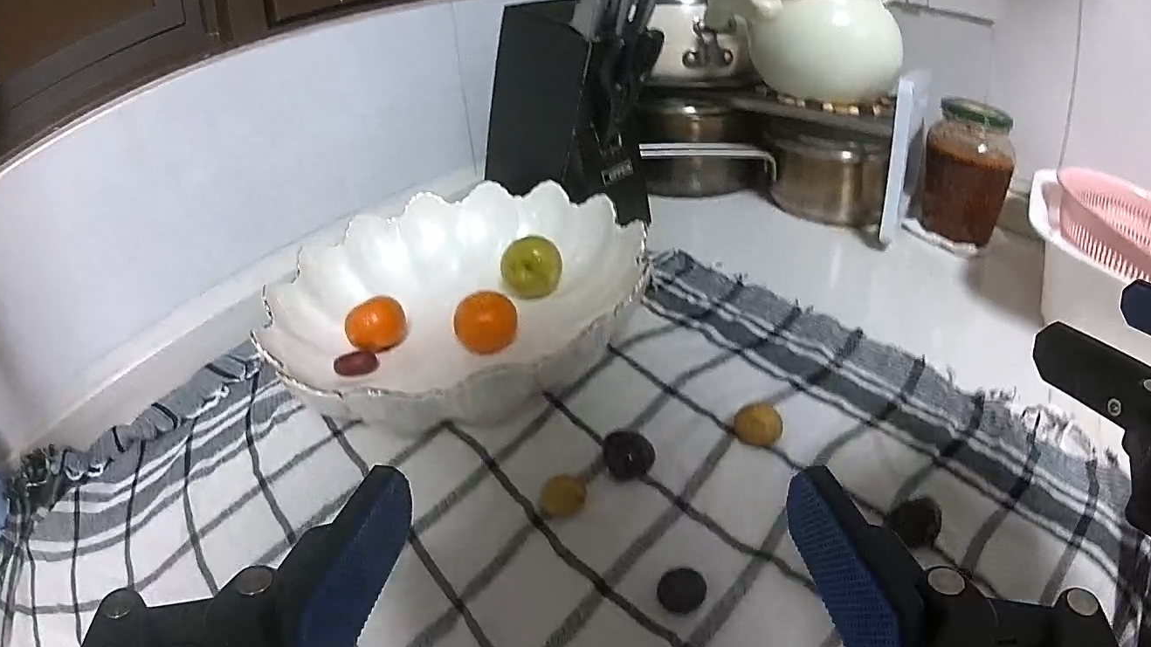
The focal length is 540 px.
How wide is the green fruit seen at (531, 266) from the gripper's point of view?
Close to 5 centimeters.

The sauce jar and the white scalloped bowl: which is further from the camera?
The sauce jar sits farther back.

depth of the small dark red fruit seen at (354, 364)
35 centimeters.

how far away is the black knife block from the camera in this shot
The black knife block sits about 42 centimeters away.

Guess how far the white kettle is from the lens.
Depth: 40 centimeters.

